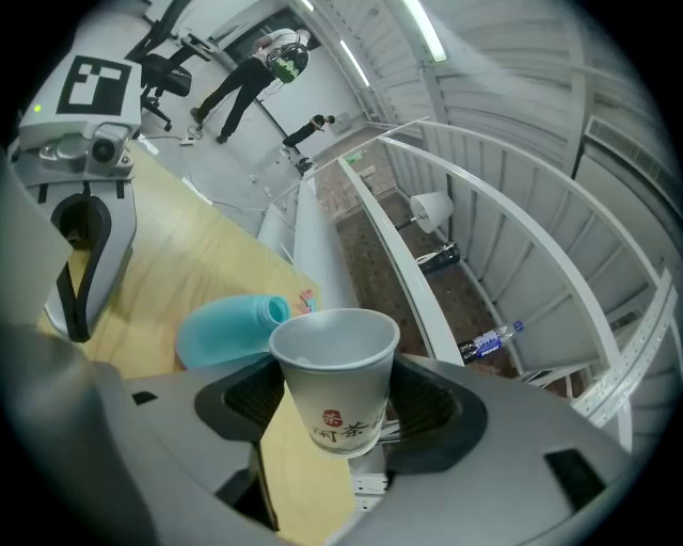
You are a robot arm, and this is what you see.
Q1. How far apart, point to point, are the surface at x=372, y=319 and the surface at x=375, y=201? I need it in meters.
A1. 0.70 m

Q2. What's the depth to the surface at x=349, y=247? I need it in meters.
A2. 1.59 m

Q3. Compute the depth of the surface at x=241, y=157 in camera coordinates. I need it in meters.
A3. 1.69 m

